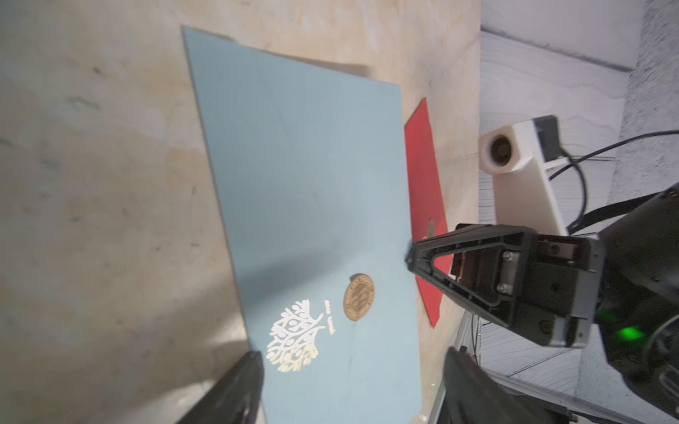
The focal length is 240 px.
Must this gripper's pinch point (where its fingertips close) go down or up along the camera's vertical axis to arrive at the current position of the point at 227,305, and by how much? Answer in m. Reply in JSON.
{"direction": "up", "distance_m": 0.024}

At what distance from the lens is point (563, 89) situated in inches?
16.75

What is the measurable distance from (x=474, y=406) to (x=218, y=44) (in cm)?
13.1

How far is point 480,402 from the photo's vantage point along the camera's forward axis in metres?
0.068

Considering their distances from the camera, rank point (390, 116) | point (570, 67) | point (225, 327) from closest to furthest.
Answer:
point (225, 327), point (390, 116), point (570, 67)

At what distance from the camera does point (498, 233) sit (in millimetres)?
147

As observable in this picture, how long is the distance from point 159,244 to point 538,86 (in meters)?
0.600

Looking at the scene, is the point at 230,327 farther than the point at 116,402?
Yes

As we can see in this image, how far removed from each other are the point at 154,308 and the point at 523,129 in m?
0.205

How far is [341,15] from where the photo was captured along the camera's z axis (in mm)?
119

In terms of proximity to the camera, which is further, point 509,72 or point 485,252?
point 509,72

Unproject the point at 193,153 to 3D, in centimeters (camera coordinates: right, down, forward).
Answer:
(-4.6, -2.0, 7.1)

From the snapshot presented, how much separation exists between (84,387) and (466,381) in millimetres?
103

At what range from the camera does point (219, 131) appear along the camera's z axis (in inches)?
3.00

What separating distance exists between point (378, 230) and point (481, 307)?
3.44 inches

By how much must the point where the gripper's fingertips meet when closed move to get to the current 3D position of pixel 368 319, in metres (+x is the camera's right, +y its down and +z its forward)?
(0.012, 0.001, 0.041)

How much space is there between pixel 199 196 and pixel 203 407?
0.181 feet

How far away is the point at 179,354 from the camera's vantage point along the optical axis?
2.83 inches

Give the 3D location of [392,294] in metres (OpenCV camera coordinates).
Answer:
(0.028, 0.040, 0.148)

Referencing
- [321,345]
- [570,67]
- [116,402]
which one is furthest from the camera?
[570,67]

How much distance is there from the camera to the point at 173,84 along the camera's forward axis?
0.217 ft

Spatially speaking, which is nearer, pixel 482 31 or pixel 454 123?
pixel 454 123

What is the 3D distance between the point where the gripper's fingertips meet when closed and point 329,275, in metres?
0.035

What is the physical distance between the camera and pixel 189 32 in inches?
2.67

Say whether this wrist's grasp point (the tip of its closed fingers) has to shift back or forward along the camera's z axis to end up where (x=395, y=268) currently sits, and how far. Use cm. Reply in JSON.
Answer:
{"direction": "forward", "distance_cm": 5.3}

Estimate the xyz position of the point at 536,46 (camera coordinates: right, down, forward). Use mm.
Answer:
(333, -298, 420)

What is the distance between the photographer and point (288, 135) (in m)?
0.096
